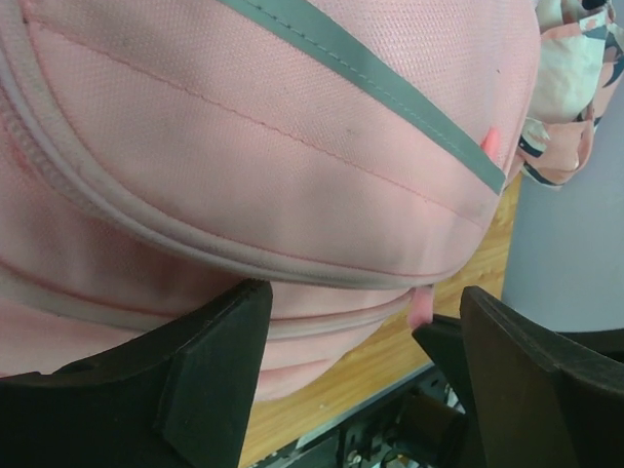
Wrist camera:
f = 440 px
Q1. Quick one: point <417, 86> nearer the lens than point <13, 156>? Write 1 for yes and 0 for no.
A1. 0

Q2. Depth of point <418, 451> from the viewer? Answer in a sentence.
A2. That's 428 millimetres.

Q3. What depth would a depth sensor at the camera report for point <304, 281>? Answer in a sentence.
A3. That's 140 millimetres.

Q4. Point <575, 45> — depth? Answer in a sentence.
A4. It's 387 millimetres away.

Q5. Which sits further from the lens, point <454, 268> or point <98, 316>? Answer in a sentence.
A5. Point <454, 268>, it's more distant.

